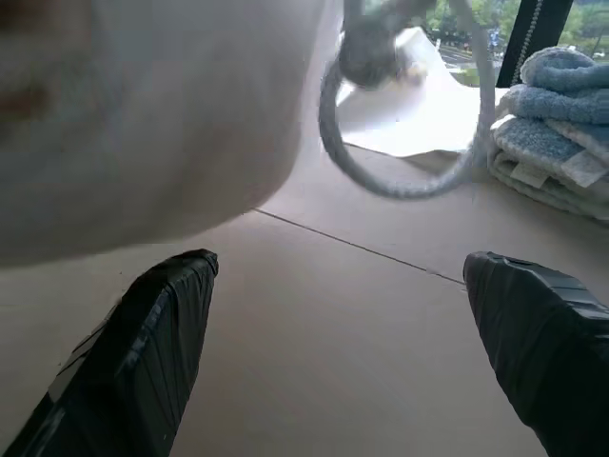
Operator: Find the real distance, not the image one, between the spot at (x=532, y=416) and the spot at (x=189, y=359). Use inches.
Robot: 2.7 inches
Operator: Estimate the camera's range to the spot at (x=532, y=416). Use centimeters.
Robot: 7.1 centimeters
